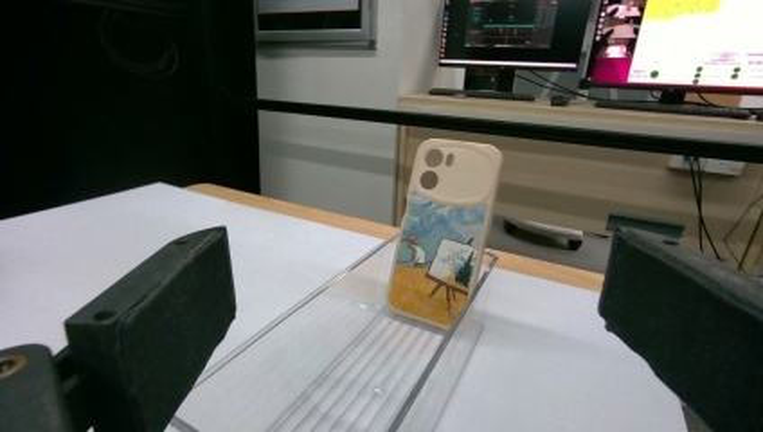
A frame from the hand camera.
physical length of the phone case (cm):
16.8
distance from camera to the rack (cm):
29.0
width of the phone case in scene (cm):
7.7
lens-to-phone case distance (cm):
35.2
